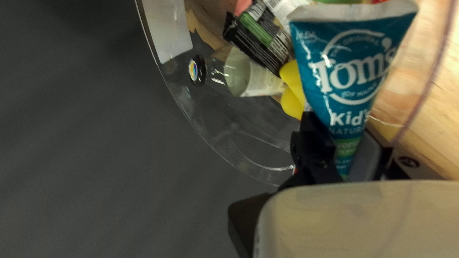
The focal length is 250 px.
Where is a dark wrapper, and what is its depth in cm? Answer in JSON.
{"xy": [261, 36], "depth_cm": 32.9}
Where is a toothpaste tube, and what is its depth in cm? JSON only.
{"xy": [354, 67], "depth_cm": 10.8}
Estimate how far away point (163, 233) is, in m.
0.421
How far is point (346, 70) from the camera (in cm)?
10.9
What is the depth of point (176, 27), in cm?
32.5
